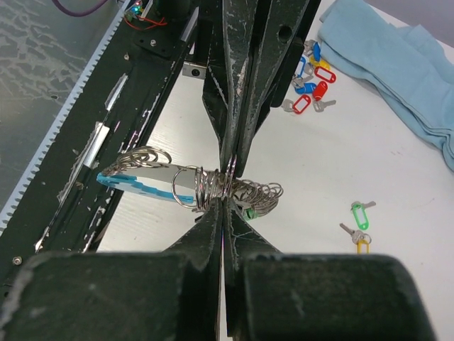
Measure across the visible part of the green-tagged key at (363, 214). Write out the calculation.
Real span ~ 4.7 cm
Opposite edges: (363, 204), (363, 229)
Span in the image = 229 - 204 = 25 px
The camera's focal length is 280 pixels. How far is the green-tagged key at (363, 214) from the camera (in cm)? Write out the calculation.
Depth = focal length * real span / span in the image = 280 * 4.7 / 25 = 52.6 cm
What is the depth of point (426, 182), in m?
0.554
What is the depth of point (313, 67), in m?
0.554
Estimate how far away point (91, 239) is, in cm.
40.3
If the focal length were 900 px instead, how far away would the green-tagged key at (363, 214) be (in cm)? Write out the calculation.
Depth = focal length * real span / span in the image = 900 * 4.7 / 25 = 169.2 cm
